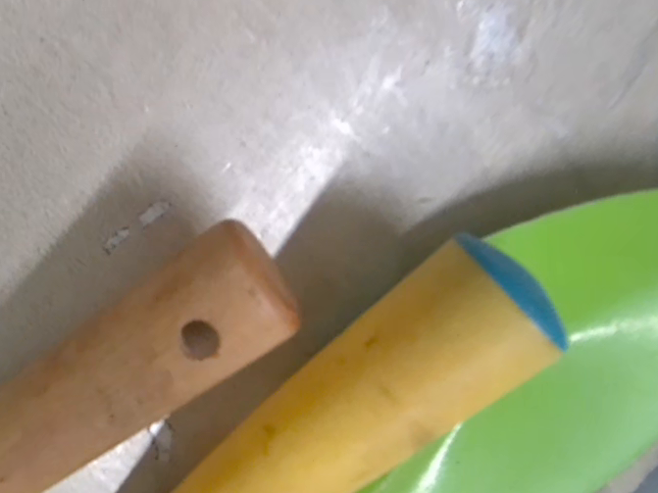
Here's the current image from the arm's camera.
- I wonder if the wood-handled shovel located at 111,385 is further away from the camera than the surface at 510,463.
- No.
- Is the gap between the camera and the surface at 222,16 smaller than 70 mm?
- No.
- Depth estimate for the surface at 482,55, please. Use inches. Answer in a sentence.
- The camera is separated from the surface at 482,55 by 6.0 in.
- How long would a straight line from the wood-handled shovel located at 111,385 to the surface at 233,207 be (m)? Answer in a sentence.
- The straight-line distance between the wood-handled shovel located at 111,385 and the surface at 233,207 is 0.043 m.
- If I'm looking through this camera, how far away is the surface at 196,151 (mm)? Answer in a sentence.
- Looking through the camera, the surface at 196,151 is about 133 mm away.
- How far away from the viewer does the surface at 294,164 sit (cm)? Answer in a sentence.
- Relative to the camera, the surface at 294,164 sits at a depth of 14.2 cm.
